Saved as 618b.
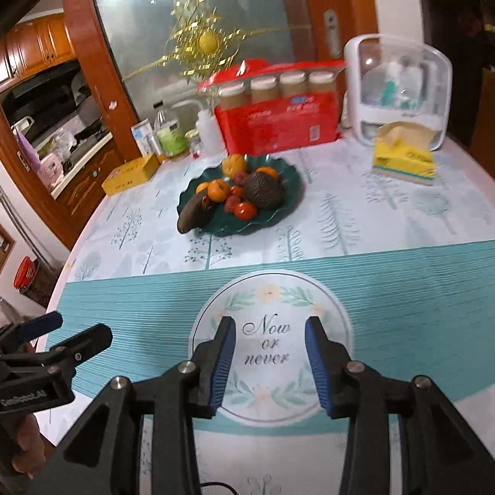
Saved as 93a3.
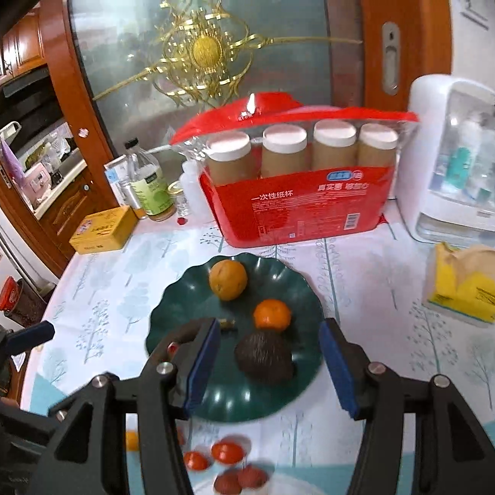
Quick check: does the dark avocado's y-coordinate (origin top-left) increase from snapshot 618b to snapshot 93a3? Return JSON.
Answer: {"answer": "yes"}
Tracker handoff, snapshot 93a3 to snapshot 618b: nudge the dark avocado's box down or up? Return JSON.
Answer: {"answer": "up"}
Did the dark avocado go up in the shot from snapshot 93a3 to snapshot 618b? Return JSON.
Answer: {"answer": "yes"}
